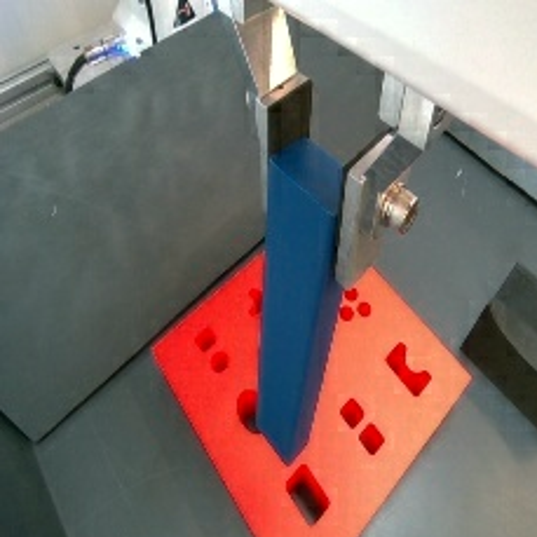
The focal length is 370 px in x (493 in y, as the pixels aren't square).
which direction does the red block located at [388, 385] need to be dragged to reach the blue bar located at [303, 294], right or left?

Left

To be placed on the blue bar located at [303, 294], does the red block located at [388, 385] have to go down or up in the frame?

Up

hey, quick one: if someone slid the red block located at [388, 385] over to the blue bar located at [303, 294], would it be getting closer to the camera or farther from it?

Closer

With the gripper fingers opening to 0.7 inches, is the blue bar located at [303, 294] too wide to fit between them? Return a boolean.

True

